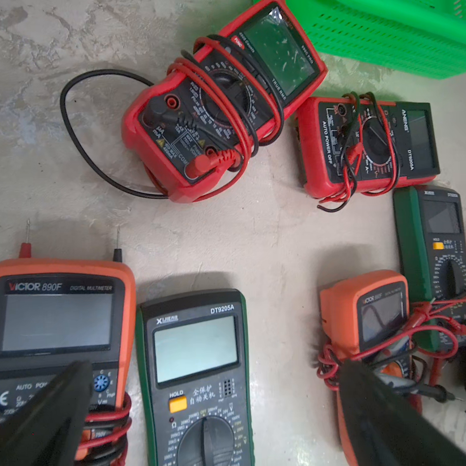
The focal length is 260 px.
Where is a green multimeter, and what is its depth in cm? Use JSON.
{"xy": [192, 327], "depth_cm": 19.1}
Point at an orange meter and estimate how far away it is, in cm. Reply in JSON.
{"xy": [57, 309], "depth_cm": 14.8}
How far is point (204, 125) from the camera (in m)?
0.18
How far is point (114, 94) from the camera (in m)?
0.21
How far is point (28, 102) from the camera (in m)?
0.18
